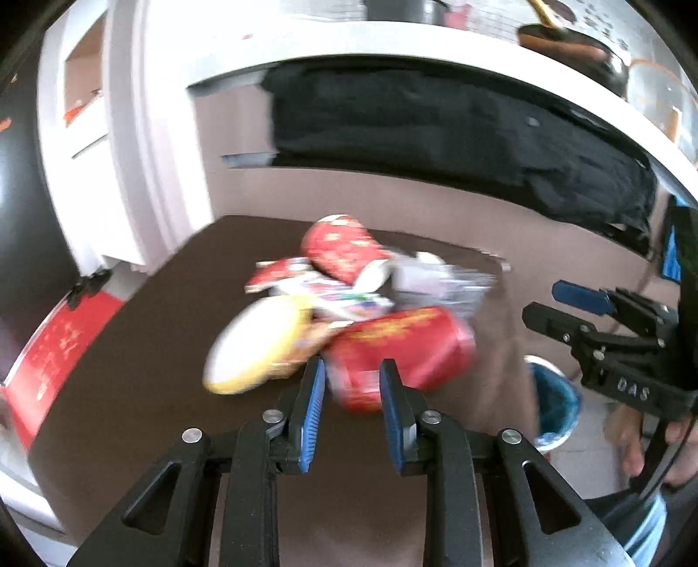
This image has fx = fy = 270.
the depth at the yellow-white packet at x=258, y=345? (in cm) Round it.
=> Roughly 19cm from the viewpoint.
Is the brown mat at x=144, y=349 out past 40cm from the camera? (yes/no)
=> No
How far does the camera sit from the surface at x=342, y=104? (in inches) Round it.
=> Its depth is about 12in.
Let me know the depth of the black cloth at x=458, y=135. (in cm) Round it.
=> It's 28cm away.
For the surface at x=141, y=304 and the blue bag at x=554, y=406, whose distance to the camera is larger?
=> It's the blue bag at x=554, y=406.
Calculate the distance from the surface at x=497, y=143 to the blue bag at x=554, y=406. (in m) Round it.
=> My estimate is 0.54m.
